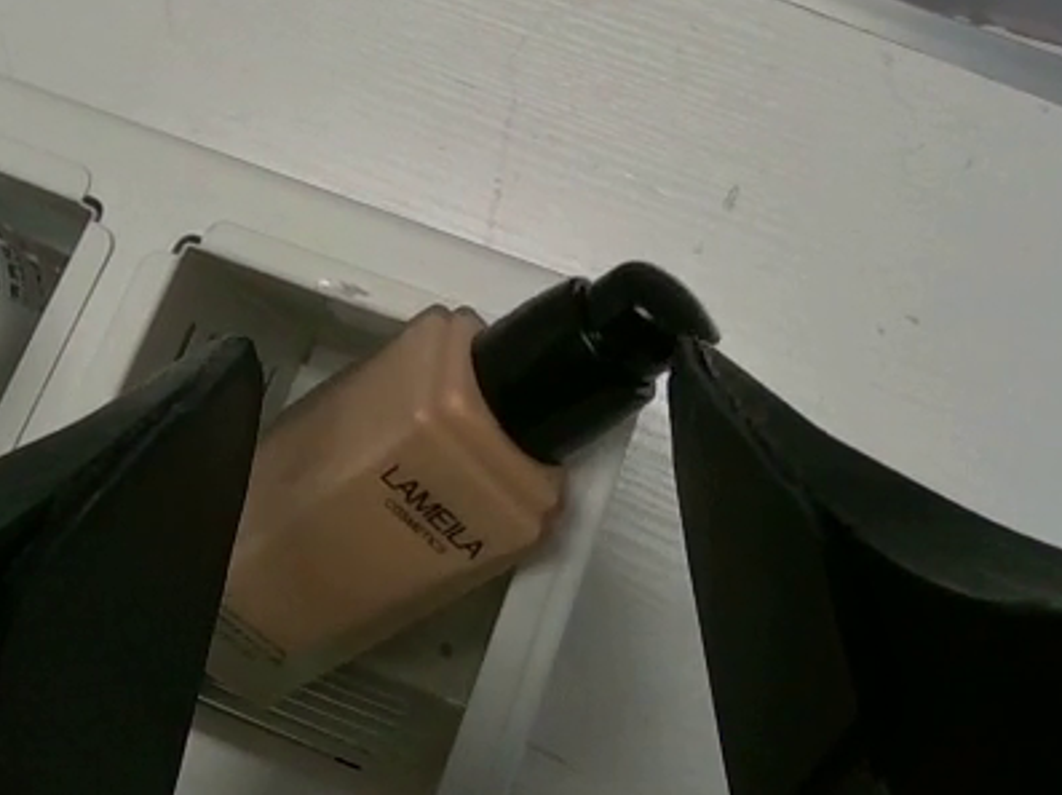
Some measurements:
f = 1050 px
Ignoring left and right, is the black cap at (573, 360) up or down from the square tan bottle in the picture?
up
Where the black cap at (573, 360) is the reference, is the square tan bottle right or left of it in the photo?
left
Based on the photo, is the black cap at (573, 360) too wide to grip with fingers that open to 10 millimetres?
yep
